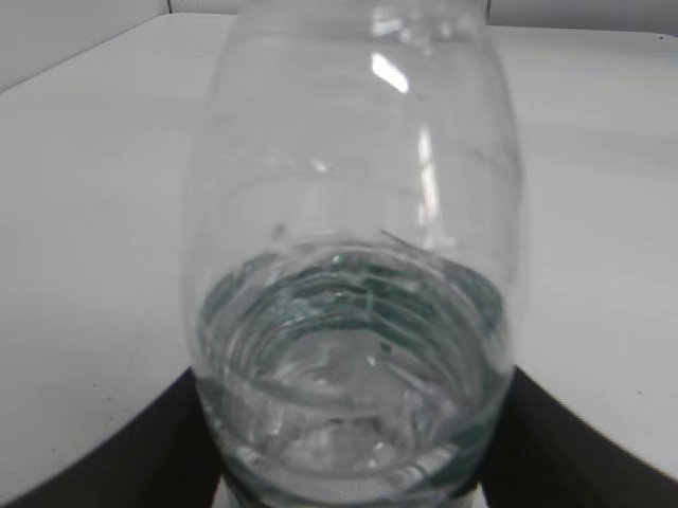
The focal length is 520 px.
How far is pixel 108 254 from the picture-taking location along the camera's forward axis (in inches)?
10.62

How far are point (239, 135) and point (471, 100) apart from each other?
0.607ft

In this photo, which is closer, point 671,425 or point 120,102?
point 671,425

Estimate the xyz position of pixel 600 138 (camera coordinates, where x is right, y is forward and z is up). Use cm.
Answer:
(17.9, 36.0, 6.8)

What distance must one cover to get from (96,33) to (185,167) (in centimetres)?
33.5

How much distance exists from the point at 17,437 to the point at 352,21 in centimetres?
47.9

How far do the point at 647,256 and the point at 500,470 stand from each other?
19.8cm

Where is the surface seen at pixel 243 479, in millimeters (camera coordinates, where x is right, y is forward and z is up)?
(-17, 95, -44)

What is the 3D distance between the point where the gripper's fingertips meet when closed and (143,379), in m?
0.117

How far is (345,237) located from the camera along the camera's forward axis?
27.0 centimetres

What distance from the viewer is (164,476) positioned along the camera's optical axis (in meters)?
0.079

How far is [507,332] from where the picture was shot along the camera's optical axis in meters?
0.218

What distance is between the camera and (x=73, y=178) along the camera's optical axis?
337 mm

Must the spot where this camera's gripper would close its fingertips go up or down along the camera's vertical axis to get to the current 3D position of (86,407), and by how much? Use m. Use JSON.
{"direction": "down", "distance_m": 0.028}

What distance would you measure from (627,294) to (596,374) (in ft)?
0.174

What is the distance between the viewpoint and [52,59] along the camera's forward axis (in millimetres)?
519

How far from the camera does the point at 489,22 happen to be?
616 millimetres

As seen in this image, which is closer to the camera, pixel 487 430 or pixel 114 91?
pixel 487 430

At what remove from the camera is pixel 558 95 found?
0.423 m

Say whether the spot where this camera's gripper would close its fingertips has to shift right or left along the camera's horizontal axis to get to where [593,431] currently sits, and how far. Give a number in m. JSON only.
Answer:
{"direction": "right", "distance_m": 0.038}

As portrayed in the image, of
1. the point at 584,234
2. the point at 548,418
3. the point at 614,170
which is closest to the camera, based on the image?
the point at 548,418

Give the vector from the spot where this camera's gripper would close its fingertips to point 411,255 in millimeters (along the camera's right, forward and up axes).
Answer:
(33, 137, 26)

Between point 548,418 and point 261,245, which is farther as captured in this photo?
point 261,245

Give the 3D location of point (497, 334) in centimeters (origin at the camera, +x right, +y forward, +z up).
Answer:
(6.6, 21.7, -4.1)

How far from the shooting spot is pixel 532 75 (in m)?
0.464

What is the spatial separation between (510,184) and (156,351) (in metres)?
0.220

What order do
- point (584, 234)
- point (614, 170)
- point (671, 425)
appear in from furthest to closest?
point (614, 170) > point (584, 234) > point (671, 425)
